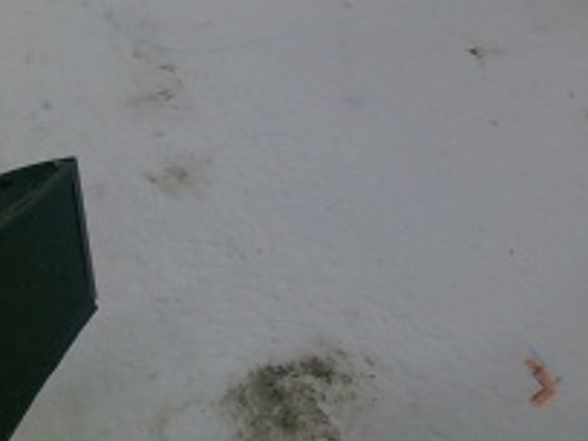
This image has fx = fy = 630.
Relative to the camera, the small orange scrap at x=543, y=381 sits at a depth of 13.8 cm.
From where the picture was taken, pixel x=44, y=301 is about 8.3 cm away.
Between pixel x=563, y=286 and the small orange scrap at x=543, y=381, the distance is 3.0 cm.
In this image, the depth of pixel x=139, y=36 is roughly 23.0 cm.
